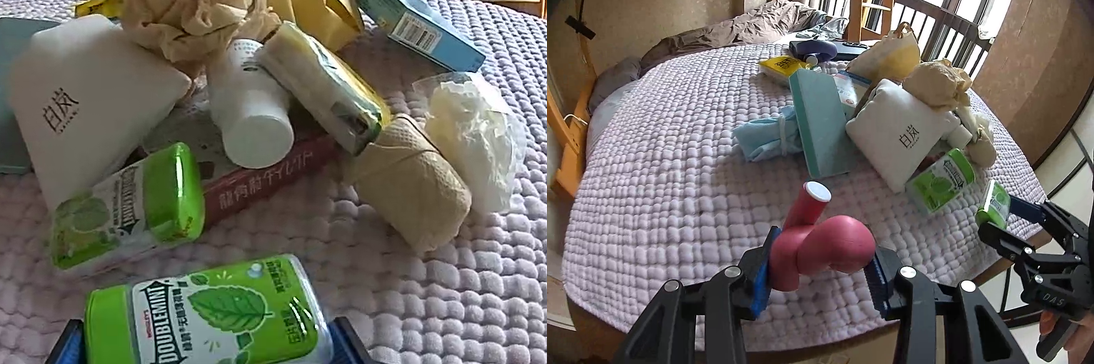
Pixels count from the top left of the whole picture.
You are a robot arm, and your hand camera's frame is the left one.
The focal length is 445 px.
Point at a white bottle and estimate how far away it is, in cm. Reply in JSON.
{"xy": [250, 107], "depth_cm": 16.0}
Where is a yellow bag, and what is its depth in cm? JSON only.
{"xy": [325, 7], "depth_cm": 22.6}
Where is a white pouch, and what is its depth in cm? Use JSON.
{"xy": [83, 114], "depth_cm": 18.1}
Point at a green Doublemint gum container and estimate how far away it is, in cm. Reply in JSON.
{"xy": [208, 332], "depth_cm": 11.4}
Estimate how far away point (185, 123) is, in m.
0.20
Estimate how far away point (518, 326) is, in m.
0.14
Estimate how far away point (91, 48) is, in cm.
17.8
